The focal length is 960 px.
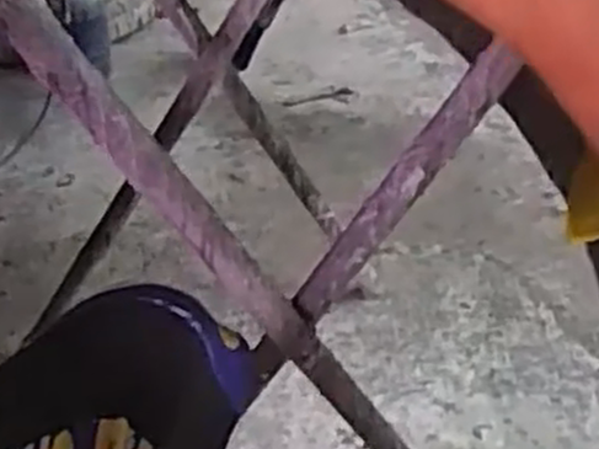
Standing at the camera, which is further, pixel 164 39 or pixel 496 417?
pixel 164 39

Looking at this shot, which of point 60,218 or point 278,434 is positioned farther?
point 60,218

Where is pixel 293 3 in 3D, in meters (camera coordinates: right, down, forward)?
(-0.013, -0.483, 2.089)

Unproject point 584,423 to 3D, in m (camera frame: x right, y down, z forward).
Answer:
(0.346, 0.242, 1.173)

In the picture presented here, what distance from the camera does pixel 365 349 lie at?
1.26 meters

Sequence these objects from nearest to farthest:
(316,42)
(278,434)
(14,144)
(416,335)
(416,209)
(278,434)
(416,335)
(416,209)
(14,144)
(316,42)

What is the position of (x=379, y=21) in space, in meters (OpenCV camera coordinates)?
(0.171, -0.434, 2.052)

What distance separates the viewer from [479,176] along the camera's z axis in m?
1.58

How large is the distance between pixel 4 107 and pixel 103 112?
4.282 ft

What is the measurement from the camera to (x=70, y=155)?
1.61 meters

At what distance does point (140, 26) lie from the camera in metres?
2.02

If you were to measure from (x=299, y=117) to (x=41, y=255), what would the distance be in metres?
0.58

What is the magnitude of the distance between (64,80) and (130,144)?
5.9cm

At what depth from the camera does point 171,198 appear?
1.888 ft

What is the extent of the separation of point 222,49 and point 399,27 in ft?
3.55

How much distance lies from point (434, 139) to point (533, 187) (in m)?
0.96

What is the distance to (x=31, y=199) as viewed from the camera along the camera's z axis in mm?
1518

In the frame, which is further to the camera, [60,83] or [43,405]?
[43,405]

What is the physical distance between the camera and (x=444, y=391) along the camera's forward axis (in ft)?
3.96

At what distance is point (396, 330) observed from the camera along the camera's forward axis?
128.6 cm

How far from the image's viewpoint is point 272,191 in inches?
60.23

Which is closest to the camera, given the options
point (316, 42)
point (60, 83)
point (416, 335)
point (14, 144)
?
point (60, 83)

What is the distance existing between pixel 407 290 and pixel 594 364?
0.26 meters
